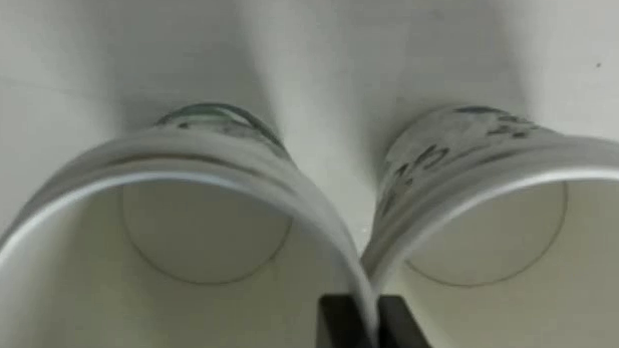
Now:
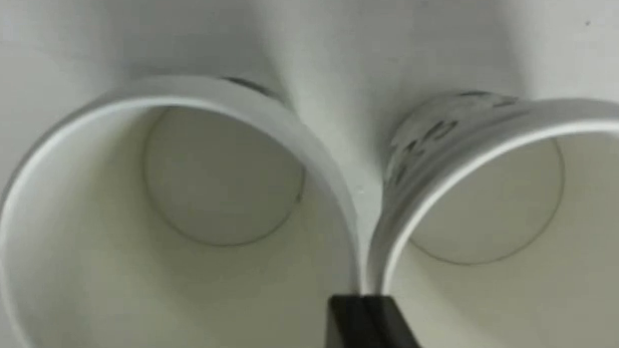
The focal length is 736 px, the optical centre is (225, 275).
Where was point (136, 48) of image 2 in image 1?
[135, 85]
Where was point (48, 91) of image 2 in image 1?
[46, 127]
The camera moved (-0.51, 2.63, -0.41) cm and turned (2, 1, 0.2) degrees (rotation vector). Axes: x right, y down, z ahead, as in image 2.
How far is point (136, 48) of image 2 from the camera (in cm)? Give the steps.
Match in image 1: (135, 85)
Lens distortion: small
Corrected for the turn = (135, 85) rotated by (-2, -1, -0.2) degrees = (122, 112)
Parallax in y = 112 − 48 = 64 px
Pixels from centre = 112 − 275 = -163 px
Depth = (focal length × move down − pixels from centre × move ahead) ÷ parallax = (736 × 2.63 − (-163) × (-0.41)) ÷ 64 = (1935.68 − 66.83) ÷ 64 = 1868.85 ÷ 64 = 29.2 cm
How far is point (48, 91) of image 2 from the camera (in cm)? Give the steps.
Match in image 1: (46, 127)
Lens distortion: small
Corrected for the turn = (46, 127) rotated by (-2, -1, -0.2) degrees = (33, 154)
Parallax in y = 154 − 91 = 63 px
Pixels from centre = 154 − 275 = -121 px
Depth = (focal length × move down − pixels from centre × move ahead) ÷ parallax = (736 × 2.63 − (-121) × (-0.41)) ÷ 63 = (1935.68 − 49.61) ÷ 63 = 1886.07 ÷ 63 = 29.9 cm
